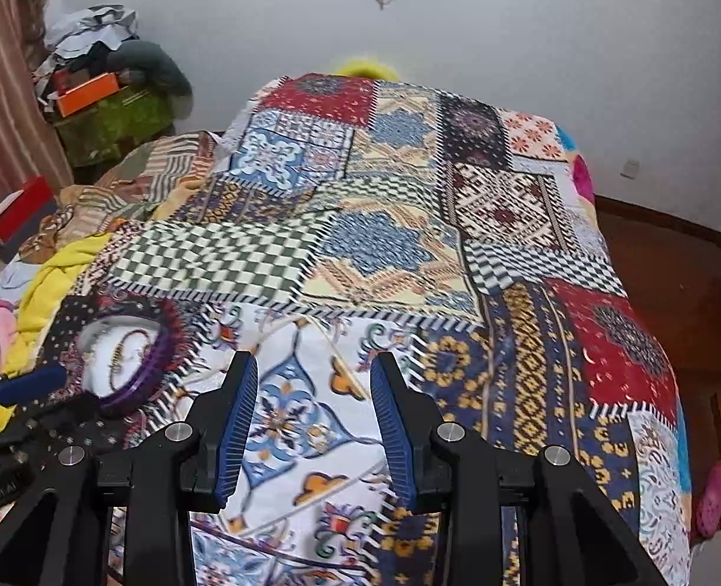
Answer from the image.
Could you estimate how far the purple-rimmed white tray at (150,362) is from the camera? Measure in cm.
The camera is 27.1 cm from the purple-rimmed white tray at (150,362).
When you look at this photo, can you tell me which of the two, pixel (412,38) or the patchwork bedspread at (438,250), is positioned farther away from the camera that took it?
Pixel (412,38), I'd say.
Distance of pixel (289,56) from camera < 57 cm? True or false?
false
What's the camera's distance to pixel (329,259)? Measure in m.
I'd say 0.371 m.
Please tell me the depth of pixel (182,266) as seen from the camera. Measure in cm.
About 37.1 cm.
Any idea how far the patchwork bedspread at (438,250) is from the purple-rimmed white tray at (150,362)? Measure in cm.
34.6 cm or so.
